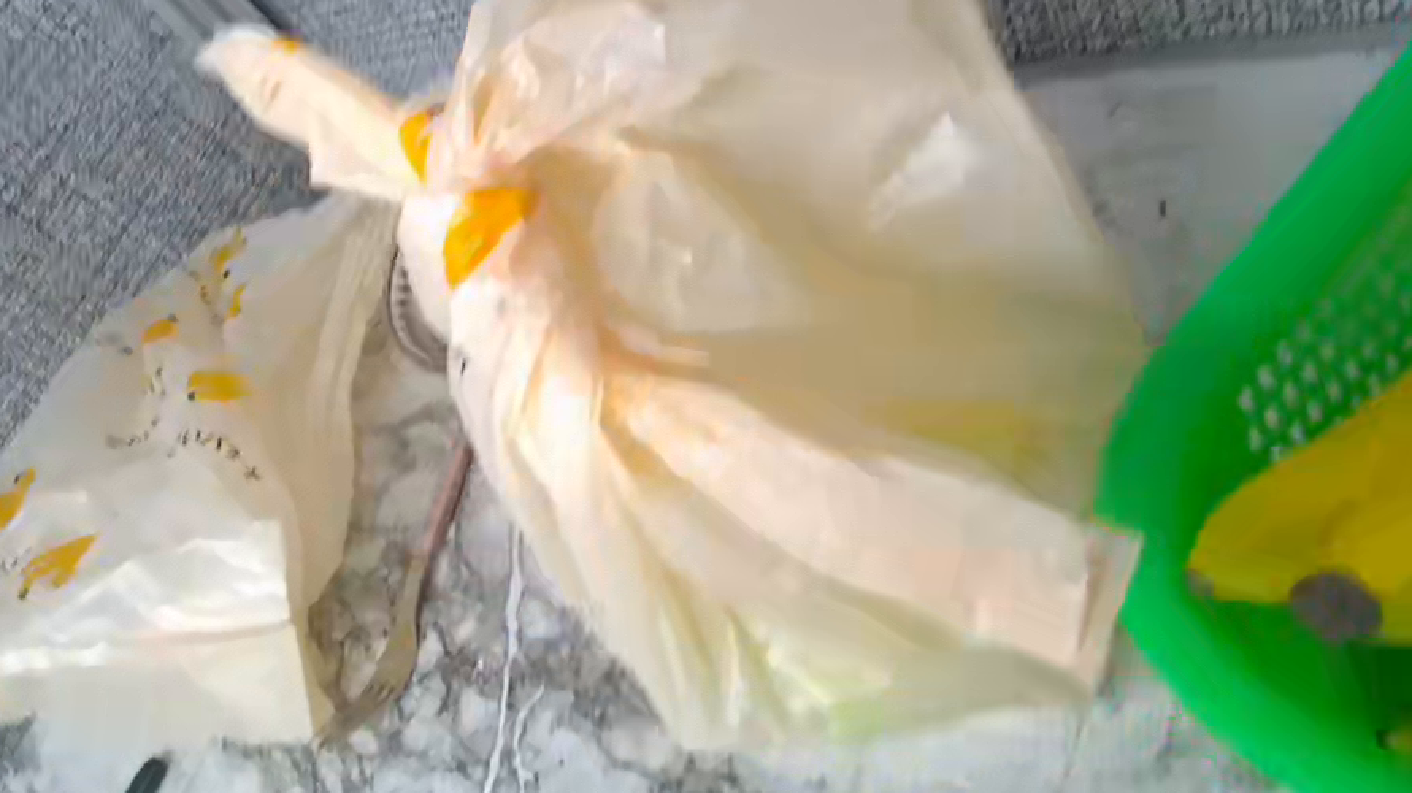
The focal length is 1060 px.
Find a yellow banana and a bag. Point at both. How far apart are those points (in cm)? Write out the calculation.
Yellow banana: pixel (1258, 549), depth ≈ 23.3 cm
Bag: pixel (751, 240), depth ≈ 28.1 cm
Difference across the image ≈ 12.5 cm
Depth difference = 28.1 - 23.3 = 4.8 cm
Straight-line distance = √(difference across the image² + depth difference²) = √(12.5² + 4.8²) = 13.4 cm
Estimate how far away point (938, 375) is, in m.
0.292
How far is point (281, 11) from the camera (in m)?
0.838
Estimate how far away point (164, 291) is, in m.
0.742
